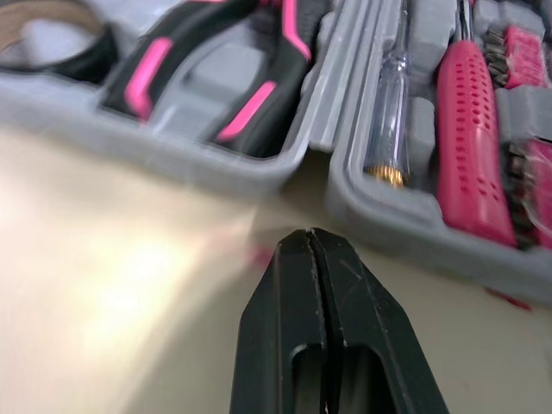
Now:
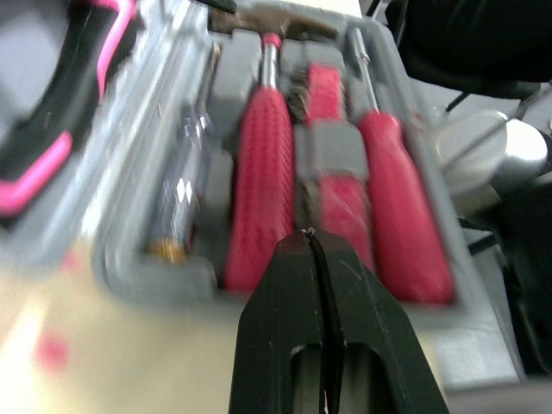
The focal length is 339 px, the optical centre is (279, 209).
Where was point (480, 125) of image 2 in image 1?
out of view
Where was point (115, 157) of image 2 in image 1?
[337, 80]
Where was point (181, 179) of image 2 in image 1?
[395, 119]
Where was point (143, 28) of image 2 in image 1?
out of view
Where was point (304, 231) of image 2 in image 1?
on the gripper
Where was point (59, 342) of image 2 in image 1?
hidden
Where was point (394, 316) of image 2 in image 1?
on the gripper
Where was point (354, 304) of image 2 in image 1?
on the gripper
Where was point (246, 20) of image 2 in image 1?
out of view
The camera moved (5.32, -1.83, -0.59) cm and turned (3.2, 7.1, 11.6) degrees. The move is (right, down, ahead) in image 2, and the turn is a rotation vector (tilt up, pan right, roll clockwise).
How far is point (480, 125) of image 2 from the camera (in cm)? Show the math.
Same point in image 1: out of view, so can't triangulate
Depth by eye ≈ 30.3 cm
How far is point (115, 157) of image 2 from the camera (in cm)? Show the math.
Same point in image 1: (337, 80)
Lens distortion: small
Corrected for the turn = (337, 80) rotated by (-3.2, -7.1, -11.6) degrees = (270, 98)
Disparity in x = 270 - 115 = 155 px
Pixels from centre = 270 - 279 = -9 px
Depth = (focal length · move right - pixels from centre · move ahead) / disparity = (339 · 5.32 - (-9) · (-0.59)) / 155 = (1803.48 - 5.31) / 155 = 1798.17 / 155 = 11.6 cm
